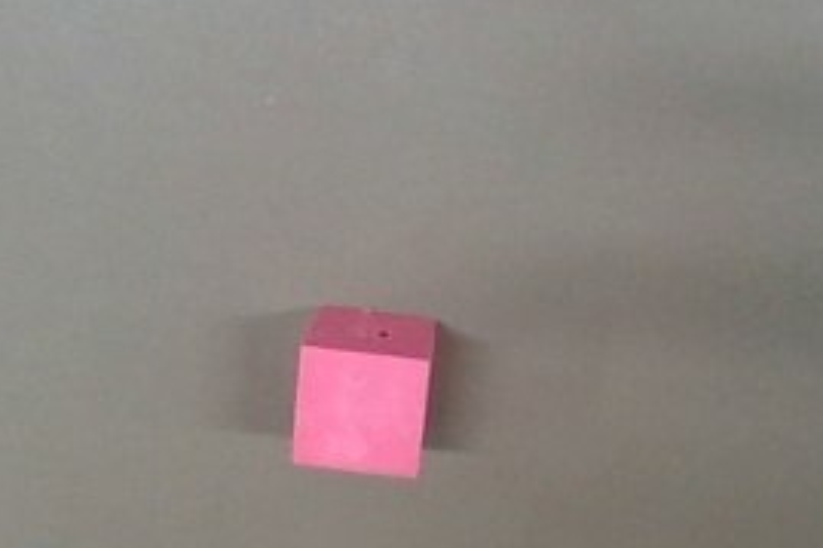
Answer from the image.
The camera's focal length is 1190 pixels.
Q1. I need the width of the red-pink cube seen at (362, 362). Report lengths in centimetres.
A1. About 6.1 centimeters.

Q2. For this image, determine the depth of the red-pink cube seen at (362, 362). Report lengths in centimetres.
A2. About 54.4 centimeters.

